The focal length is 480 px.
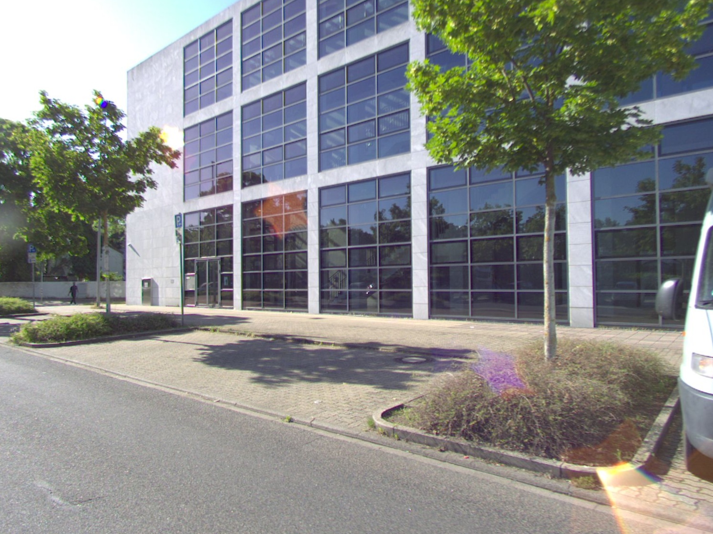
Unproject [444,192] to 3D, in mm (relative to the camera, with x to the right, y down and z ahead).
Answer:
(3029, -2511, 16729)

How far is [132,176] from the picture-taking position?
1461cm

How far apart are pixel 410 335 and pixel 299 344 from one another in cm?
304

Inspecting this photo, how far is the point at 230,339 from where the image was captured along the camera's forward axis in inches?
496

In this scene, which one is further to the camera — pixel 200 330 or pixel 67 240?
pixel 67 240

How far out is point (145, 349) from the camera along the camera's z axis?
11.0 m

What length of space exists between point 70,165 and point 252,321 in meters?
7.81

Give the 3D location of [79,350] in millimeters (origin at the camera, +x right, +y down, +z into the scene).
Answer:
(-6637, 1945, 11046)

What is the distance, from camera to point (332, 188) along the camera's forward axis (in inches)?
782

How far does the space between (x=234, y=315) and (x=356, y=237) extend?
30.8m

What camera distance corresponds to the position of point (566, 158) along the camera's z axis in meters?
5.93

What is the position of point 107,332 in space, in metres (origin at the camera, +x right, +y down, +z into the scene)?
(-6.81, 1.74, 12.66)

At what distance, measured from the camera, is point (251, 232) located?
3220 centimetres

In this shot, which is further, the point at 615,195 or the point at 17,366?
the point at 615,195

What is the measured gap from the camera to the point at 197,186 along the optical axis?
85.2 ft

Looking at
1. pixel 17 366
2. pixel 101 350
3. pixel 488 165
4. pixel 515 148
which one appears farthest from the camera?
pixel 101 350

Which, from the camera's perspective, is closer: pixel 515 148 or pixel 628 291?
pixel 515 148

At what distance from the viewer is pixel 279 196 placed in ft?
71.5

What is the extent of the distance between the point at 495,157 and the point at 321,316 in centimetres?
1433

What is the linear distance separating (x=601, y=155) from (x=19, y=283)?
54565 mm

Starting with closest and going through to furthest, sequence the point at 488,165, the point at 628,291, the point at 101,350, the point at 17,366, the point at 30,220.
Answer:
the point at 488,165 < the point at 17,366 < the point at 101,350 < the point at 628,291 < the point at 30,220

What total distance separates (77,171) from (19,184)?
10.7 metres

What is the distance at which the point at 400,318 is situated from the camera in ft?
58.0
